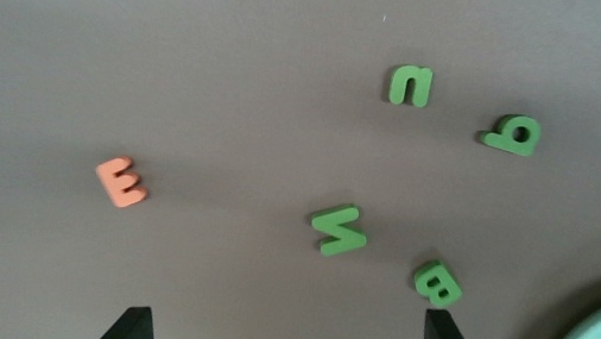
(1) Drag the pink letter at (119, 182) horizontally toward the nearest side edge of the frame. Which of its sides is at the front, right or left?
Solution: left
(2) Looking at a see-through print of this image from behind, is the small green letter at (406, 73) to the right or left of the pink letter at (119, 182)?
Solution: left
